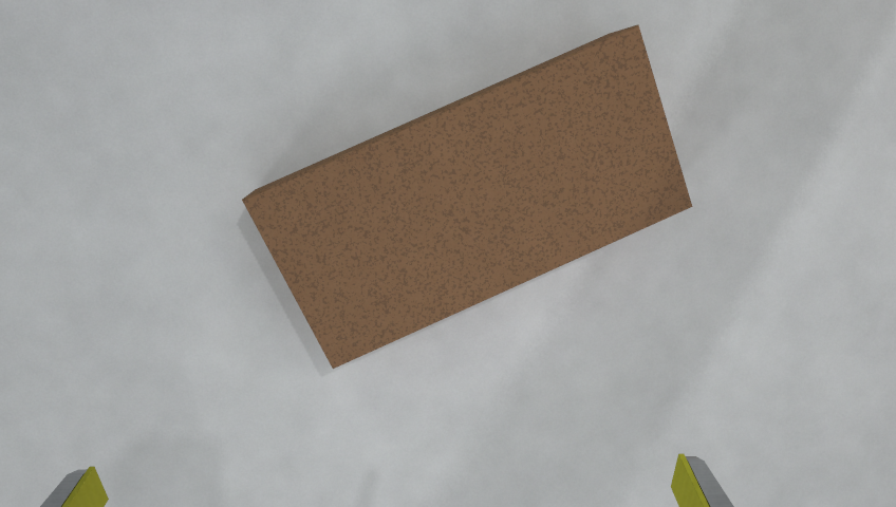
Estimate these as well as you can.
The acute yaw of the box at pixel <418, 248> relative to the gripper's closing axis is 22°.
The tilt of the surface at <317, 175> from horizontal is 1°.
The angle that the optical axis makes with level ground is 74°.
